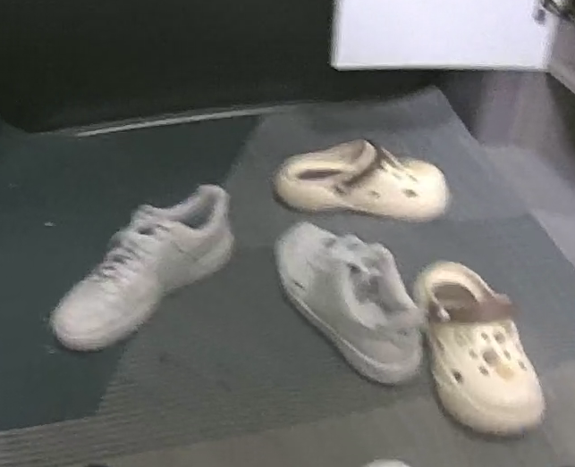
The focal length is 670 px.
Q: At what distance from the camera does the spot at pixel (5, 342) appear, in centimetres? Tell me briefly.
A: From the lens, the spot at pixel (5, 342) is about 79.4 centimetres away.
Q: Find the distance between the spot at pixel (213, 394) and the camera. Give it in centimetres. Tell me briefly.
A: The distance from the camera to the spot at pixel (213, 394) is 74.4 centimetres.
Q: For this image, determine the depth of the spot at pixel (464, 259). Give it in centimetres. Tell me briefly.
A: Relative to the camera, the spot at pixel (464, 259) sits at a depth of 94.3 centimetres.
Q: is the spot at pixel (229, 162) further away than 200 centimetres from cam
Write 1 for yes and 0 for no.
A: 0
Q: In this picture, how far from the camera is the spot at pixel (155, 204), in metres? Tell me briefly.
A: Measured from the camera, the spot at pixel (155, 204) is 1.032 metres away.
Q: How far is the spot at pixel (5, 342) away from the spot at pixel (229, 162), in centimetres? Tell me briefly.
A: The distance from the spot at pixel (5, 342) to the spot at pixel (229, 162) is 49.4 centimetres.
